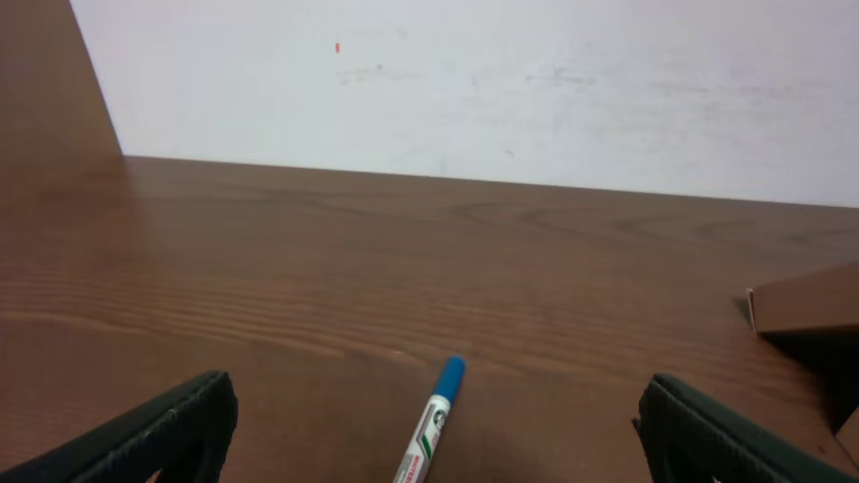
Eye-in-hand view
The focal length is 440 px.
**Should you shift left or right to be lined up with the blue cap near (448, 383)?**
right

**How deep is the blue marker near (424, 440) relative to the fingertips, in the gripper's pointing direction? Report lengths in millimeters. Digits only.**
106

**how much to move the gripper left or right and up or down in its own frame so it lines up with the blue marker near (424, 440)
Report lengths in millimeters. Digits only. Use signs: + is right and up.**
(-5, -143)

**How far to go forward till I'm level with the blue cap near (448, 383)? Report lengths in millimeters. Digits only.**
151

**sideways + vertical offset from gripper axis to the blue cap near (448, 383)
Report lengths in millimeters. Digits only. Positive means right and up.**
(11, -142)

